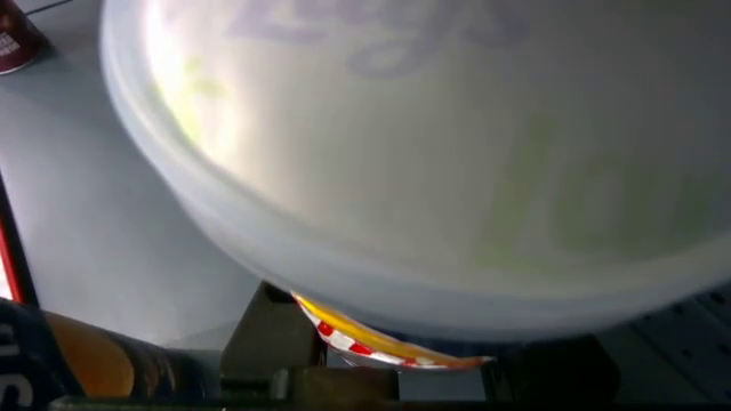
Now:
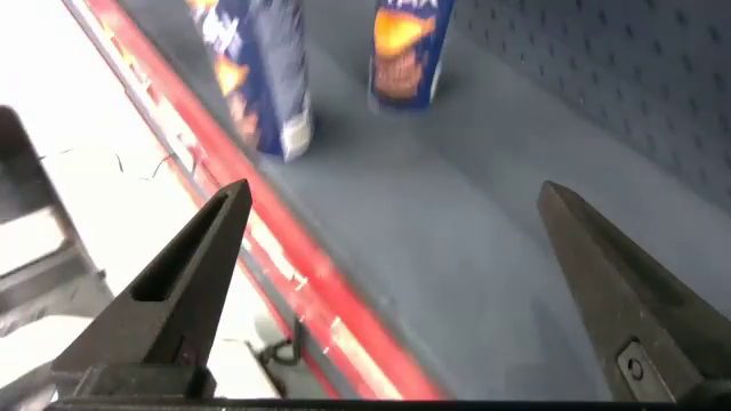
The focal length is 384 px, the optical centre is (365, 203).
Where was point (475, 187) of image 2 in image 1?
out of view
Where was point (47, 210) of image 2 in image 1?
out of view
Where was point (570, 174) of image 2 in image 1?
out of view
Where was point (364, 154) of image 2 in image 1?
out of view
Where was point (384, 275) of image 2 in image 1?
out of view
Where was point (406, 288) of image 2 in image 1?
out of view
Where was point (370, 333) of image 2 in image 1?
out of view
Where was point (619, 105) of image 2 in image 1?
out of view
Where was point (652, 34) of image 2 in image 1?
out of view
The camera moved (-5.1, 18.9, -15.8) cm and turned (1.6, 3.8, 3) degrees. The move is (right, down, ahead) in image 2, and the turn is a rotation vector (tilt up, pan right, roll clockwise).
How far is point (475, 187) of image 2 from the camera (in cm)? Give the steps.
In image 1: out of view, so can't triangulate
Estimated depth ~ 33.3 cm
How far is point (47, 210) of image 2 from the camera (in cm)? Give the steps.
In image 1: out of view, so can't triangulate
Estimated depth ~ 40.7 cm
